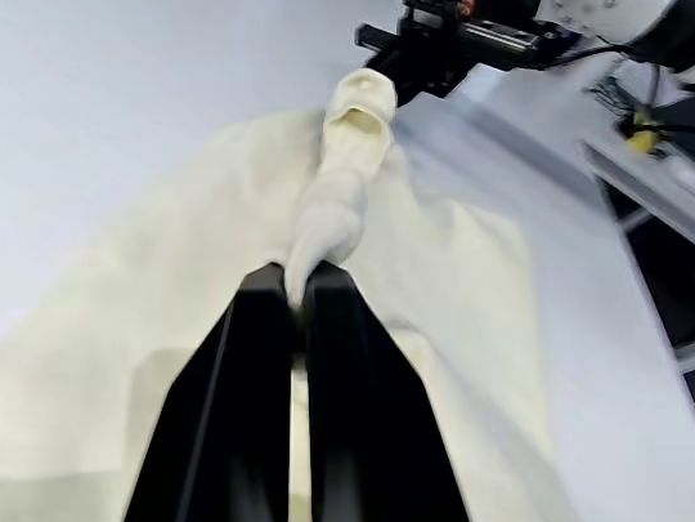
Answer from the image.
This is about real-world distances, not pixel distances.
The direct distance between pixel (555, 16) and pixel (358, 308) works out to 32.4 centimetres.
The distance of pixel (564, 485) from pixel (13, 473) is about 22.1 centimetres.
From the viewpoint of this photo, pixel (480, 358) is 21.6 centimetres away.
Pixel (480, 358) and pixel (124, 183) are 20.5 centimetres apart.
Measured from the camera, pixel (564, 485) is 19.2 centimetres away.
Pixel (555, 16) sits 29.2 centimetres from the camera.
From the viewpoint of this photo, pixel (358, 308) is 7.3 centimetres away.
